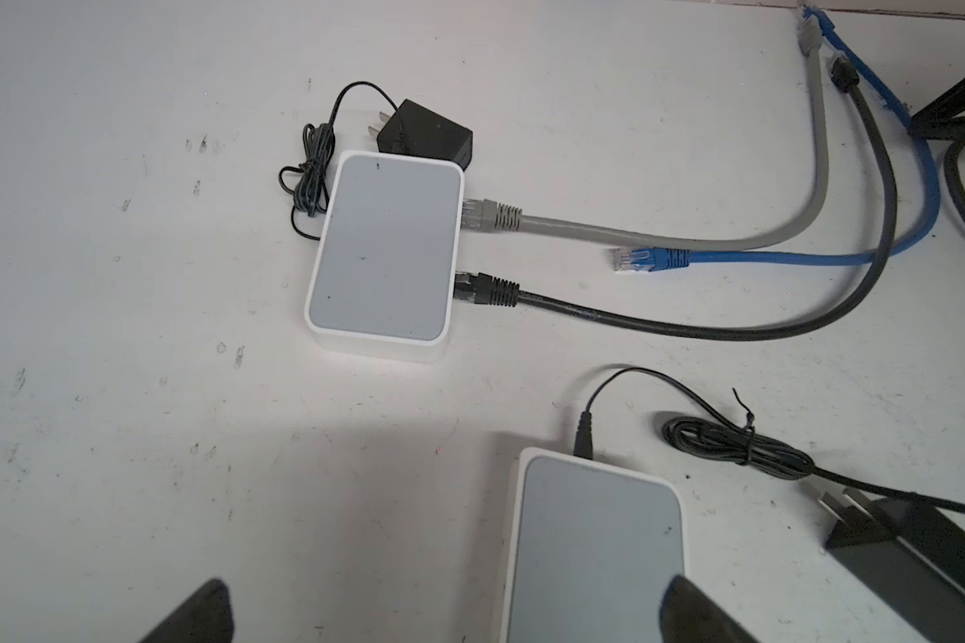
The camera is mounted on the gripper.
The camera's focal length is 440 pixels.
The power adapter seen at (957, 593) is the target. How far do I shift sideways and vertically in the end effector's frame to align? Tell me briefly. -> Go 19 cm to the right and 6 cm down.
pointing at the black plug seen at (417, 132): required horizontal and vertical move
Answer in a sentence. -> The sideways and vertical offset from the gripper's axis to the black plug seen at (417, 132) is 1 cm to the left and 8 cm up.
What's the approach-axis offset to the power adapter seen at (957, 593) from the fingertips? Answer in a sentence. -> Ignoring sideways offset, the power adapter seen at (957, 593) is ahead of the fingertips along the gripper's axis by 4 cm.
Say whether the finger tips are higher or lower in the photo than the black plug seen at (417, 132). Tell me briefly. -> In the photo, the finger tips appear lower than the black plug seen at (417, 132).
